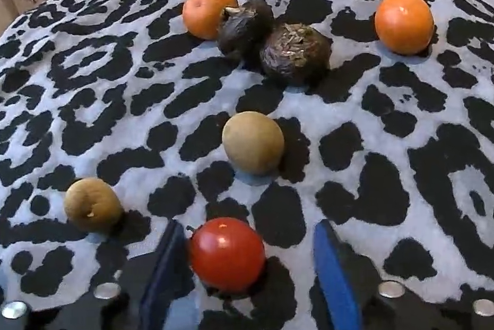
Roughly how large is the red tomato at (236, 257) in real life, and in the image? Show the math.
Real span ≈ 2.8 cm
Edges: (190, 242), (263, 266)
Apparent span = sqrt((263 - 190)^2 + (266 - 242)^2) = 77 px
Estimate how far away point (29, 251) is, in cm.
14.2
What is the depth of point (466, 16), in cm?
18.6
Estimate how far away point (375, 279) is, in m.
0.083
